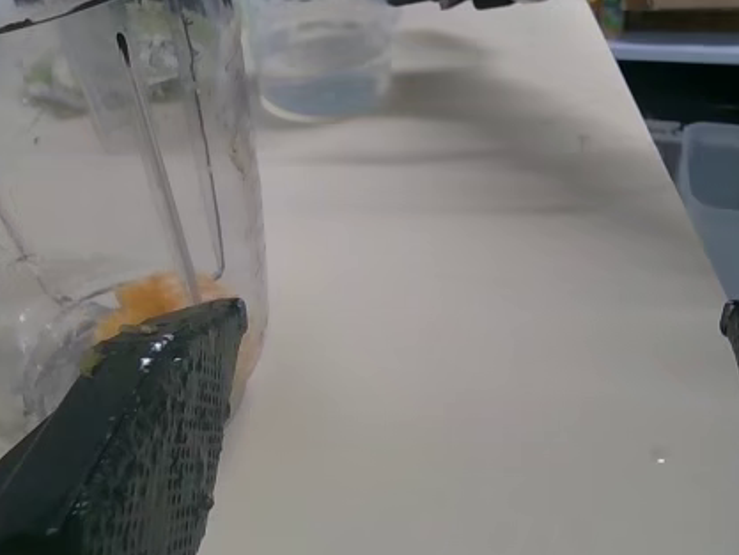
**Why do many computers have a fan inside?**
The fan moves air over hot parts such as the processor to keep them from overheating.

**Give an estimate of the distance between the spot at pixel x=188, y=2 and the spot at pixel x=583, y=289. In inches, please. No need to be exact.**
The actual distance between the spot at pixel x=188, y=2 and the spot at pixel x=583, y=289 is close to 8 inches.

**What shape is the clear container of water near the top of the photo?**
Round, like a cup

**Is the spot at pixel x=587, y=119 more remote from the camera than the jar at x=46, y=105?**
Yes.

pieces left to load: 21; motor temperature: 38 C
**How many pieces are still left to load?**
21 pieces

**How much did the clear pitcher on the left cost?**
Can't tell from the photo

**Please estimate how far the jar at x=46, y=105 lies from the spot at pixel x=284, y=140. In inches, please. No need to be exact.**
The real-world distance between the jar at x=46, y=105 and the spot at pixel x=284, y=140 is approximately 11 inches.

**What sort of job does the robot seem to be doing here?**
Apparently preparing food or a drink

